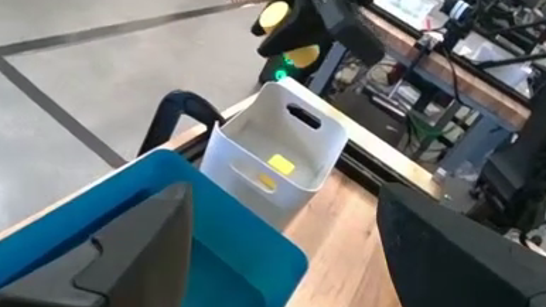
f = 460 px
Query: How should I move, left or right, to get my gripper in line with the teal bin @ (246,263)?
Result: Left.
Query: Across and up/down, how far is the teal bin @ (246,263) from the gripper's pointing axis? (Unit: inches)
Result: 0.6in left and 9.0in down.
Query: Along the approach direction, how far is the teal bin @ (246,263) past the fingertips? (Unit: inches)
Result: 11.2in.
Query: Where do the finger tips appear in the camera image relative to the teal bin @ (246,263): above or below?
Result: Above.
